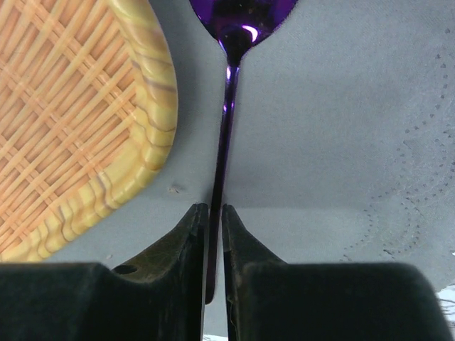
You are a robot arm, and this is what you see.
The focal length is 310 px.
> Taking x to grow rightward, would the offset dx = x_centre - x_object for the wicker plate near (51, 94) be positive or negative?
A: positive
B: negative
A
> If a grasp were aimed at the exact centre of this view, on which side of the gripper would the wicker plate near (51, 94) be, right or left?
A: right
B: left
B
